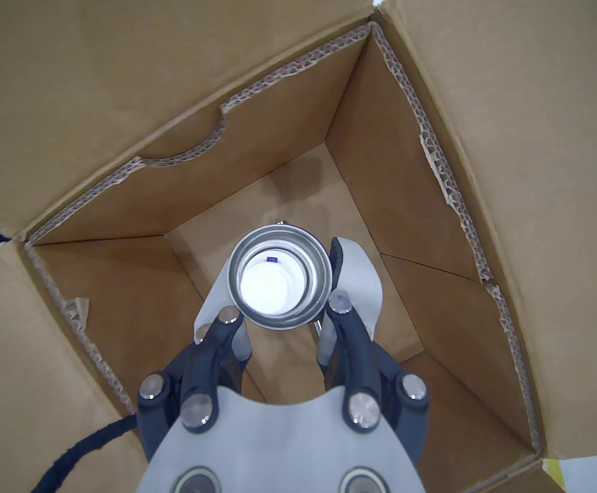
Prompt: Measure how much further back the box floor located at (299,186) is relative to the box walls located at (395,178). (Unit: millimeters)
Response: 104

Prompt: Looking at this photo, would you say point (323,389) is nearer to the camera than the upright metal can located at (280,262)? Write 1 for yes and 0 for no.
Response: 0

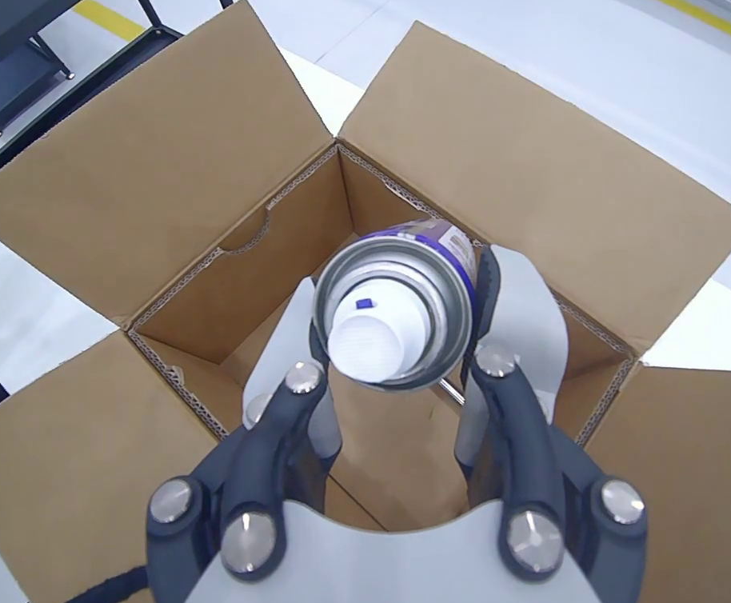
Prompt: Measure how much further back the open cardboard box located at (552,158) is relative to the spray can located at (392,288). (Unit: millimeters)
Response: 179

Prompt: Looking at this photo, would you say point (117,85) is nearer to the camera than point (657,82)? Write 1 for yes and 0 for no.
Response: 1

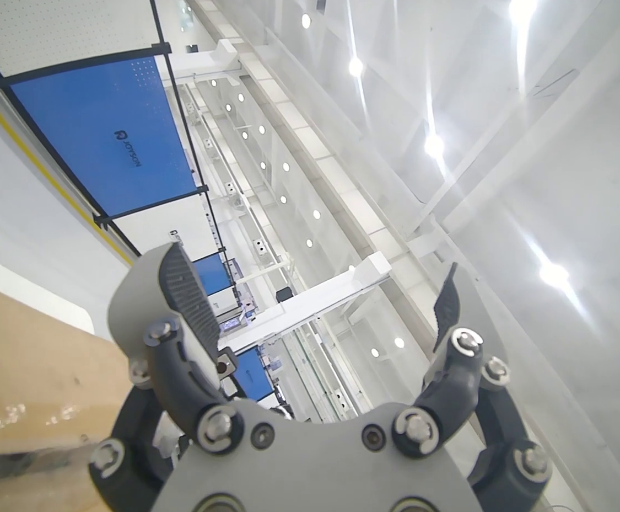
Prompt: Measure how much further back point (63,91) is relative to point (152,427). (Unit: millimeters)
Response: 1555

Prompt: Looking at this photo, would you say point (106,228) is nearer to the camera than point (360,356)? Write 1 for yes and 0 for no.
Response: 1

